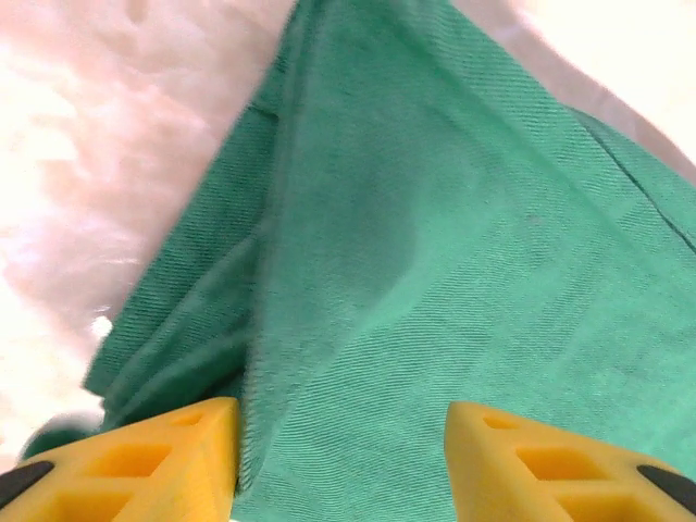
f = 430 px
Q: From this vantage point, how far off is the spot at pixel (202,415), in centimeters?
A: I'd estimate 8.2 centimeters.
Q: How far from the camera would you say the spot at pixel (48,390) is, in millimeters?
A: Roughly 175 millimeters from the viewpoint.
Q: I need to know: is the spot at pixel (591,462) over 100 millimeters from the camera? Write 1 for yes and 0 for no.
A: 0
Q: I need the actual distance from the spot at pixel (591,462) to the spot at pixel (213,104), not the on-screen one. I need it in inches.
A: The distance is about 5.9 inches.
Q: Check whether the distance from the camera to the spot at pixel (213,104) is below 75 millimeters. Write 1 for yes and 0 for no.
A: 0
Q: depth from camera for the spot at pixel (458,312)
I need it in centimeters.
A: It's roughly 18.8 centimeters from the lens.
